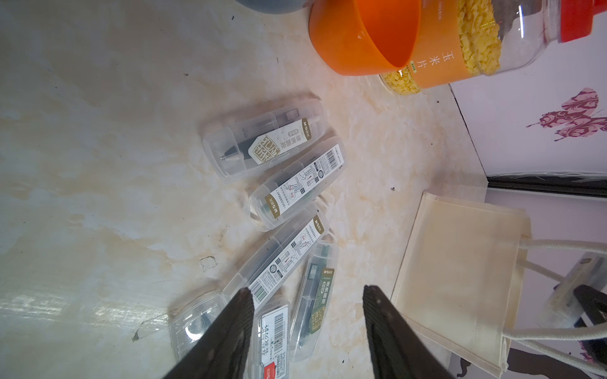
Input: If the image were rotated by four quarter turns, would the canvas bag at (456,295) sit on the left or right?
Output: right
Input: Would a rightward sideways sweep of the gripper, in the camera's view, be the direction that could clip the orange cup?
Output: yes
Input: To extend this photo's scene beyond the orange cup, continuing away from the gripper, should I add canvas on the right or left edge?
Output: right
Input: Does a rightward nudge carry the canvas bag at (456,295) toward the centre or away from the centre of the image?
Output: away from the centre
